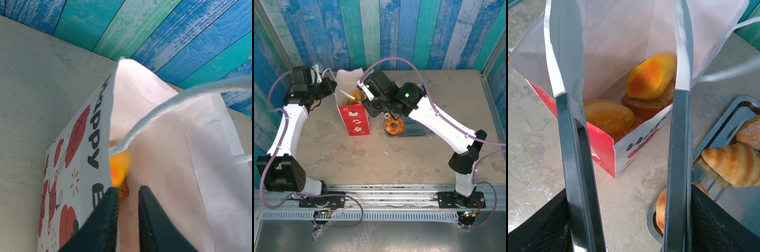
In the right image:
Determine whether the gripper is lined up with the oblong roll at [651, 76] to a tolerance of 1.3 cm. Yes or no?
no

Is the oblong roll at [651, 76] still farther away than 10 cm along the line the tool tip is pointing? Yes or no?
yes

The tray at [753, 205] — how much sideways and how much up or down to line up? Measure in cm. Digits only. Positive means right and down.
23, 24

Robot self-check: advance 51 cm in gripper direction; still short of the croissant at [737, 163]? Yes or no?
no

